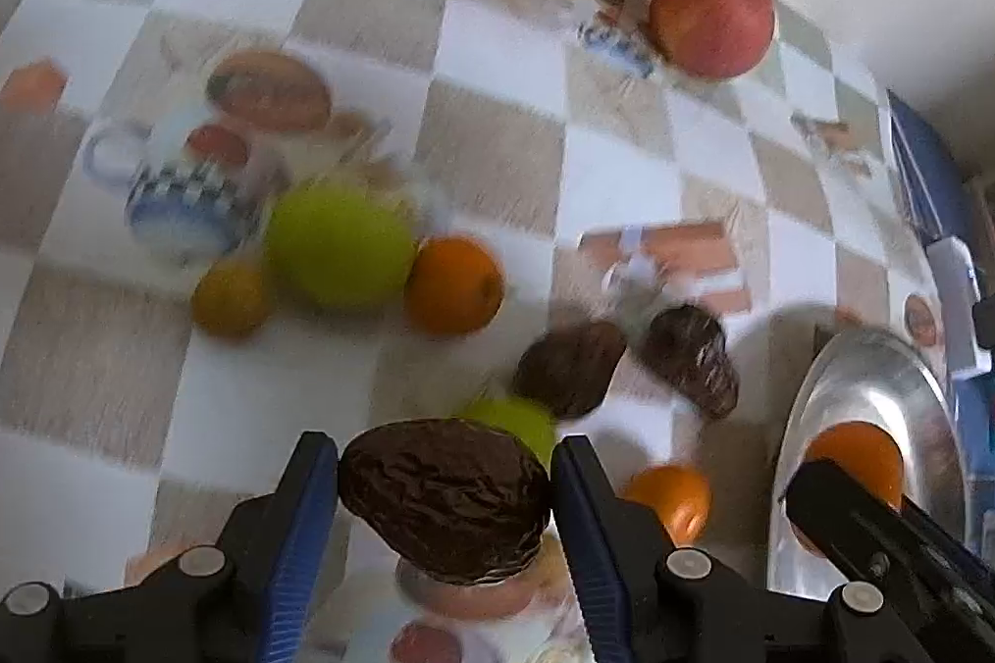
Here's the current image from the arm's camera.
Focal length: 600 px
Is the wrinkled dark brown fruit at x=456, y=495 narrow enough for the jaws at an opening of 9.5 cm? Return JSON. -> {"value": true}
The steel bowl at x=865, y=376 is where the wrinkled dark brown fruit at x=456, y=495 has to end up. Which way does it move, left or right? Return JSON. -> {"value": "right"}
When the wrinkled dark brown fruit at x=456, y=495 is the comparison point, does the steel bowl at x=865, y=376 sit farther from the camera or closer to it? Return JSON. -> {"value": "farther"}
